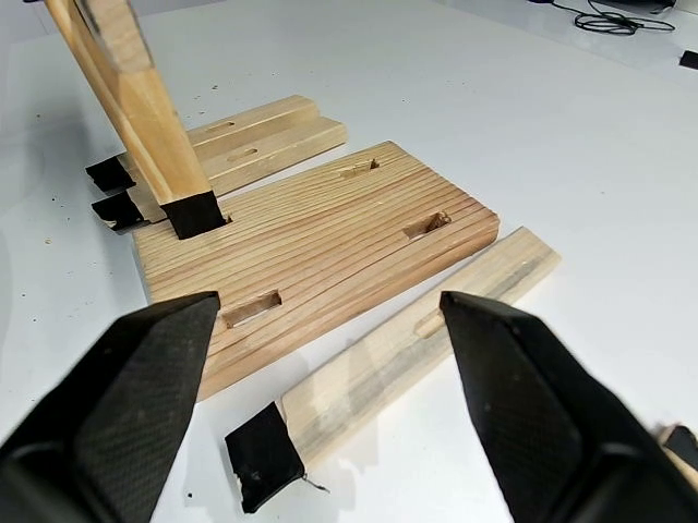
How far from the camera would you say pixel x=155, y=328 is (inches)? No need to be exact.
Approximately 3 in.
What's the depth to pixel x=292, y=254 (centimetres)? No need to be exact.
Depth: 22 cm.
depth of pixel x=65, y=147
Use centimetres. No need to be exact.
Pixel x=65, y=147 sits about 35 cm away.
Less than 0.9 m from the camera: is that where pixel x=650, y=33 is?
yes
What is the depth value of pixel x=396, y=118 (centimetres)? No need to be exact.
Pixel x=396, y=118 sits about 37 cm away.
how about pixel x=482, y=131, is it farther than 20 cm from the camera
yes
